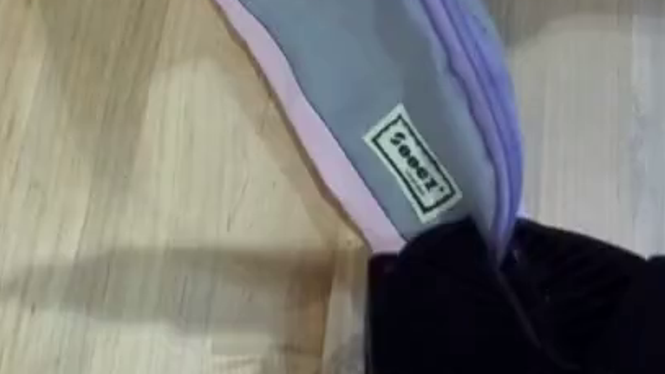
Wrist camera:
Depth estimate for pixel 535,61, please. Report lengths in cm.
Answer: 29.2 cm.
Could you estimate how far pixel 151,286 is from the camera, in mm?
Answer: It's 248 mm away.
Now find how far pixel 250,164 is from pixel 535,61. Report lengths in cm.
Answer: They're about 14.9 cm apart.
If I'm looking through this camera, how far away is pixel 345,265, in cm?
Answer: About 25.9 cm.
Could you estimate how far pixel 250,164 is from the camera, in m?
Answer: It's 0.263 m away.
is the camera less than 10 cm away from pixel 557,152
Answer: no
